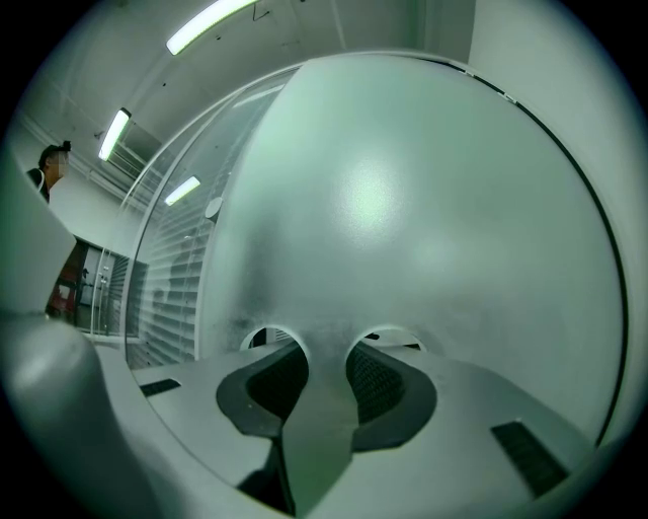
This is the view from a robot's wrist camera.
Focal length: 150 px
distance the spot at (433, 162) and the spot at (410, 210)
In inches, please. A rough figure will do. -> 3
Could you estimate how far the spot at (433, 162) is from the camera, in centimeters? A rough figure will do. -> 12
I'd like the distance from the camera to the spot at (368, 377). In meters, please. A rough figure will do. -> 0.08
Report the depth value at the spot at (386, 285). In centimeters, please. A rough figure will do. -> 10
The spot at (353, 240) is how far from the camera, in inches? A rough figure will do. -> 4
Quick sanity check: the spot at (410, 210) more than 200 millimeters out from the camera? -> no
